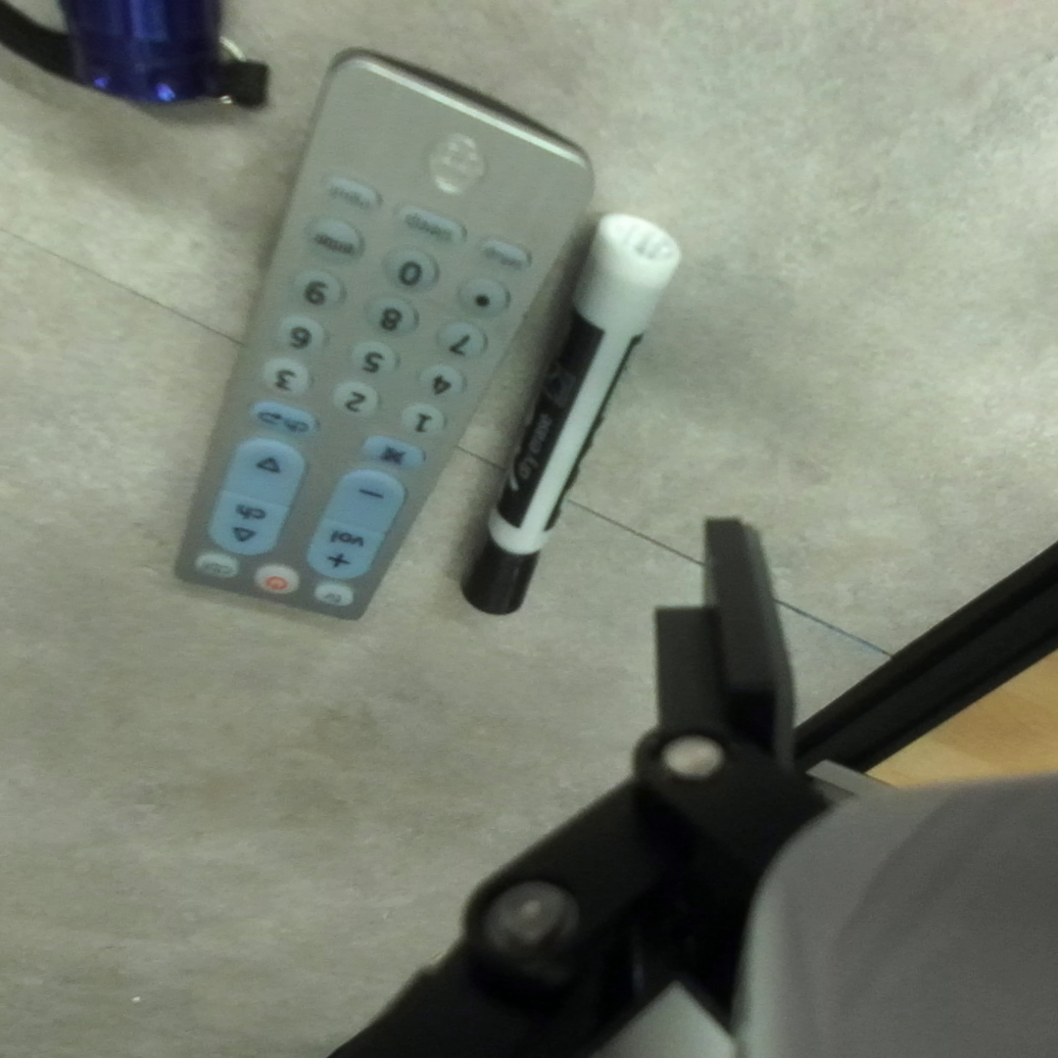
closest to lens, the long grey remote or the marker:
The long grey remote.
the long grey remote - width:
4.7 cm.
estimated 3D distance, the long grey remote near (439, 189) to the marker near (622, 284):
4.4 cm.
